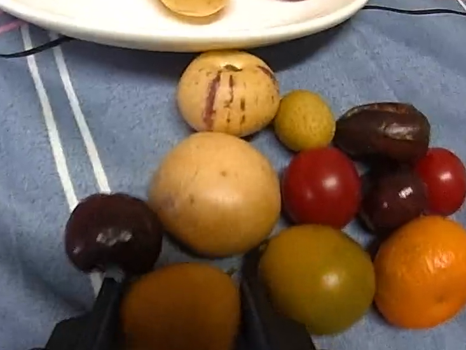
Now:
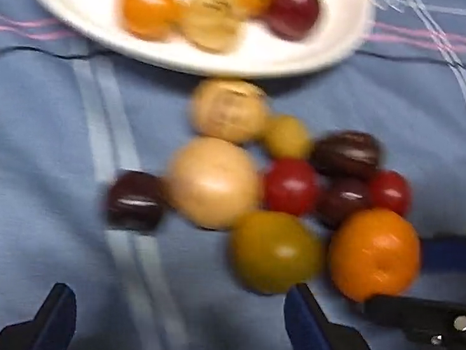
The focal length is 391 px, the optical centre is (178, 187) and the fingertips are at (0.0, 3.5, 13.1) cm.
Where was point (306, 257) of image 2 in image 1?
[361, 282]
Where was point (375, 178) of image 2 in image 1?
[425, 160]
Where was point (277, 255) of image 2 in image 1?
[324, 285]
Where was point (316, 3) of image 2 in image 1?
out of view
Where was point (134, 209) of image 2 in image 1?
[107, 247]
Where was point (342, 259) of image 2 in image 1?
[402, 279]
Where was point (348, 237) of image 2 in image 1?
[405, 248]
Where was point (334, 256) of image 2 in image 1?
[389, 274]
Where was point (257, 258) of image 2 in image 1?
[298, 292]
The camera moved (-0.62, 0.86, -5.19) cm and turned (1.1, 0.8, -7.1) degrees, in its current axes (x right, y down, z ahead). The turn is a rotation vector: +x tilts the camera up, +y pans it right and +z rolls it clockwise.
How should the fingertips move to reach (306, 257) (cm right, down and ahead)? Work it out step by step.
Match in image 1: (361, 282)
Lens distortion: too large to triangulate
Depth by eye ≈ 16.3 cm
Right of the camera ≈ 5.6 cm
Down from the camera ≈ 3.1 cm
Offset = (right, down, depth) − fingertips = (5.6, 3.1, 16.3) − (0.0, 3.5, 13.1) = (5.6, -0.4, 3.2) cm
Between the fingers? no
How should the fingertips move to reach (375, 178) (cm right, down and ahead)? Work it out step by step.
Match in image 1: (425, 160)
Lens distortion: too large to triangulate
Depth by eye ≈ 19.5 cm
Right of the camera ≈ 10.8 cm
Down from the camera ≈ -0.5 cm
Offset = (right, down, depth) − fingertips = (10.8, -0.5, 19.5) − (0.0, 3.5, 13.1) = (10.8, -4.0, 6.4) cm
Between the fingers? no
